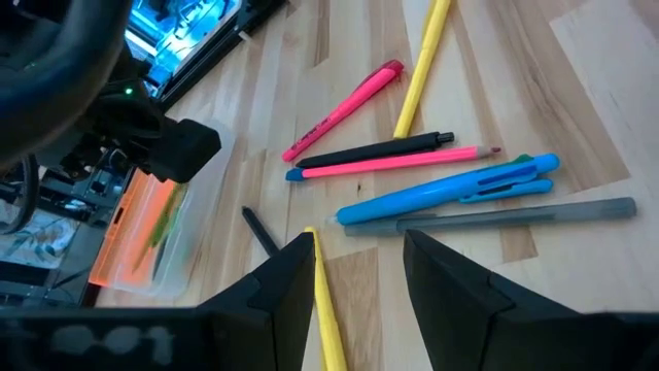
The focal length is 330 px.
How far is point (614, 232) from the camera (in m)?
0.138
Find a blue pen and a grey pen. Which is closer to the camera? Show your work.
Blue pen: at (505, 180), depth ≈ 16.8 cm
Grey pen: at (612, 209), depth ≈ 13.8 cm
Depths: 13.8 < 16.8
Closer to the camera: grey pen
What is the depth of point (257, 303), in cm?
6.2
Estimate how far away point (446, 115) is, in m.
0.221
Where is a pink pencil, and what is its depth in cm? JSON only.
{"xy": [475, 153], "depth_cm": 19.2}
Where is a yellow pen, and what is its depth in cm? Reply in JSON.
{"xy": [404, 132], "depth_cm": 23.3}
